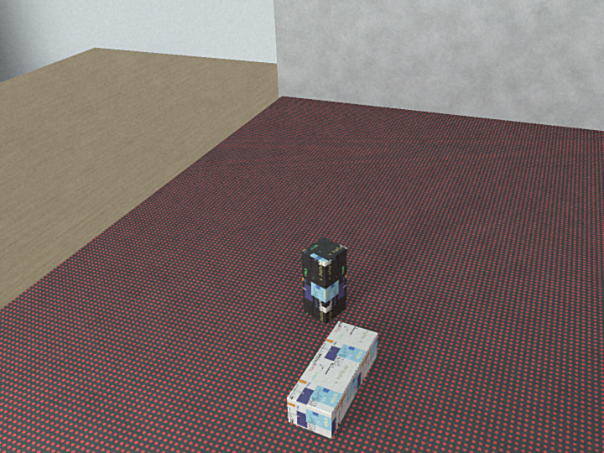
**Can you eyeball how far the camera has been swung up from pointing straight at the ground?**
58°

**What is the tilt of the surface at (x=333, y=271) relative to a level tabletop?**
90°

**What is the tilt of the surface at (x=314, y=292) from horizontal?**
90°

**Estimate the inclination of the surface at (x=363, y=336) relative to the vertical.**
90°

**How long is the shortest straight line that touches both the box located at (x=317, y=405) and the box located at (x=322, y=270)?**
51 mm

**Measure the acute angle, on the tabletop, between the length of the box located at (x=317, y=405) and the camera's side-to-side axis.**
63°

